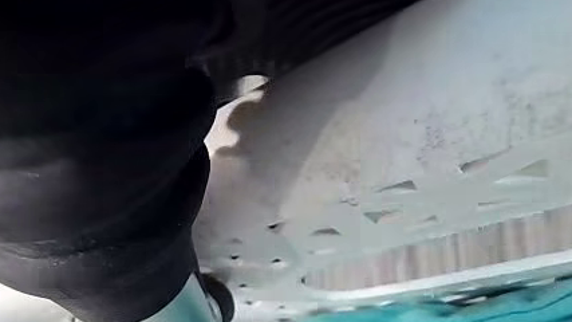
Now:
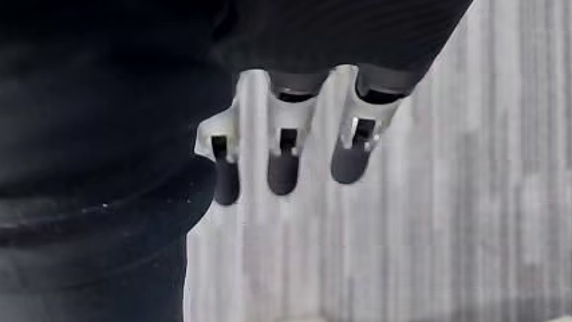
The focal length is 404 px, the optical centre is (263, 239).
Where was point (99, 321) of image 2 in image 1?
on the gripper
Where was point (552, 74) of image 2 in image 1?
out of view
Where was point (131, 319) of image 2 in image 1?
on the gripper
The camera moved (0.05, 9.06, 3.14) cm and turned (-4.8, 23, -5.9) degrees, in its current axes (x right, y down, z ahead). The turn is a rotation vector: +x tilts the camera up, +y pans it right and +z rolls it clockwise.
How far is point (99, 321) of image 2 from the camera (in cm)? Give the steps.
Match in image 1: it moves with the camera, so can't triangulate
Estimated depth ≈ 6.6 cm
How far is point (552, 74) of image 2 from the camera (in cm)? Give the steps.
Match in image 1: out of view, so can't triangulate
Estimated depth ≈ 62.2 cm
